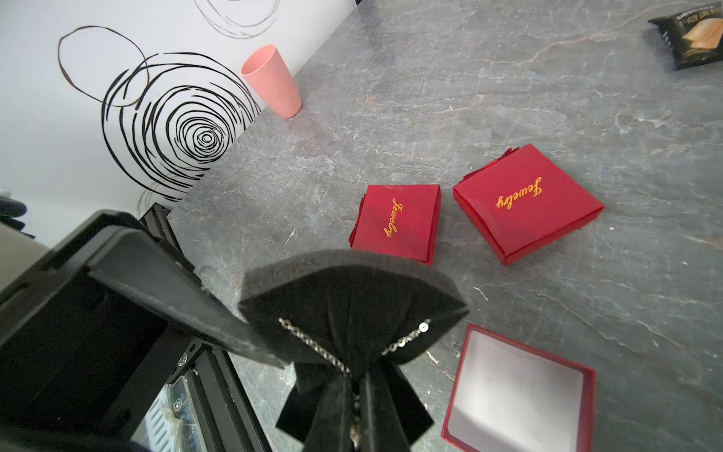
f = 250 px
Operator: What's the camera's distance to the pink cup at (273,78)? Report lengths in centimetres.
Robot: around 44.9 cm
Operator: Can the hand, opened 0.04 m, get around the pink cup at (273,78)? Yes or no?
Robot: no
